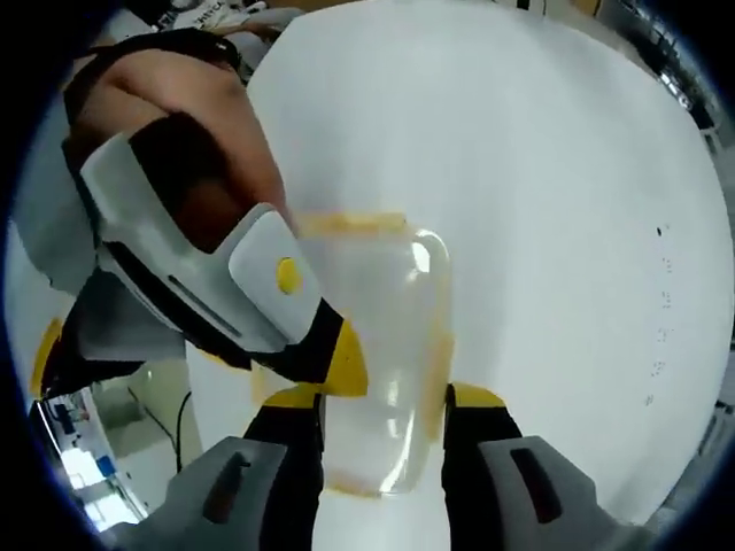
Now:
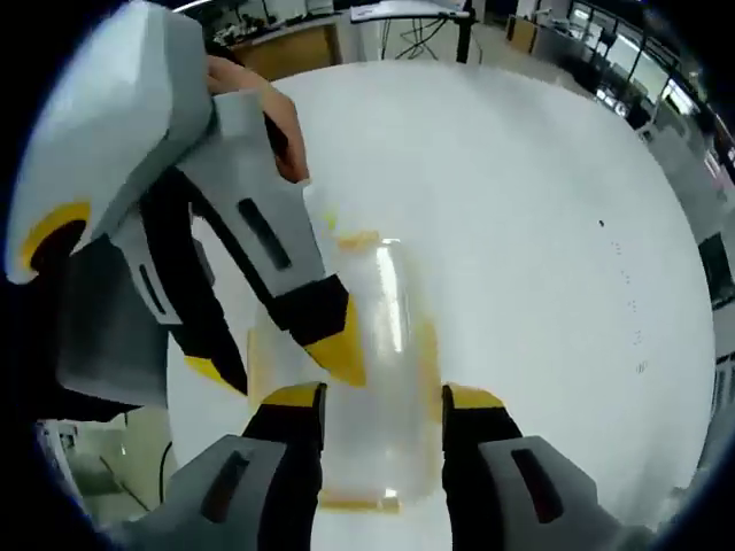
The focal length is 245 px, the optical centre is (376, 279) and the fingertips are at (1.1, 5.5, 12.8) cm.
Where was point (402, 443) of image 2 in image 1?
[407, 433]
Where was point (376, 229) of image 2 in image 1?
[402, 210]
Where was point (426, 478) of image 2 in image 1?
[429, 466]
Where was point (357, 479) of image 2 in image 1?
[361, 465]
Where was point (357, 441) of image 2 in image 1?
[363, 430]
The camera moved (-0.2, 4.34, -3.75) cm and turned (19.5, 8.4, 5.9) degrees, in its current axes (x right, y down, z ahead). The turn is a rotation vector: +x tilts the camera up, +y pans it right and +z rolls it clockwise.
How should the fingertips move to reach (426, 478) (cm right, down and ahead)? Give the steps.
Same point in image 1: (429, 466)
Lens distortion: large, but it has little effect on this depth
Corrected for the turn = (429, 466) rotated by (-19.5, -8.4, -5.9) degrees = (438, 633)
Disparity in y = 633 - 478 = 155 px
Pixels from centre = 633 - 279 = 354 px
Depth = (focal length * move down - pixels from centre * move ahead) / disparity = (245 * 4.34 - 354 * (-3.75)) / 155 = (1063.3 - (-1327.5)) / 155 = 2390.8 / 155 = 15.4 cm
Right of the camera ~ 4.3 cm
Down from the camera ~ 17.0 cm
Offset = (right, down, depth) - fingertips = (4.3, 17.0, 15.4) - (1.1, 5.5, 12.8) = (3.2, 11.5, 2.6) cm
Between the fingers? no
